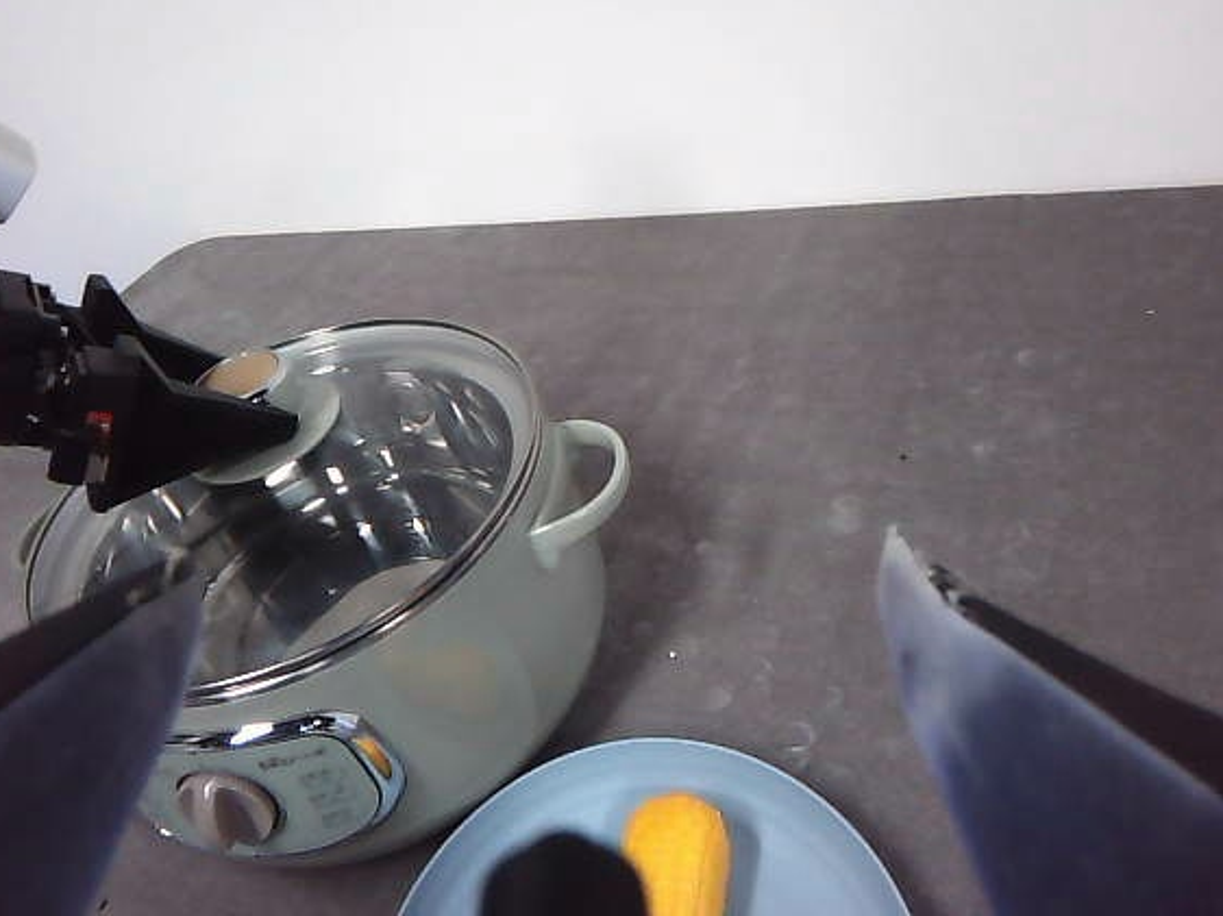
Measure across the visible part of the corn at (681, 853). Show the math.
Physical size ≈ 4.1 cm
Edge pixels: (623, 853), (732, 853)
Apparent size = 732 − 623 = 109 px
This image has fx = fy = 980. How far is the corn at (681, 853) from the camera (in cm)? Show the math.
Depth = focal length × physical size ÷ apparent size = 980 × 4.1 ÷ 109 = 36.9 cm
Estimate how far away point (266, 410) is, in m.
0.412
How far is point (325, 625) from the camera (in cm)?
52.0
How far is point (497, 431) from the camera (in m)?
0.473
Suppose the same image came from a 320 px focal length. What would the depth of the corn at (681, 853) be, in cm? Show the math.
Depth = focal length × physical size ÷ apparent size = 320 × 4.1 ÷ 109 = 12.0 cm
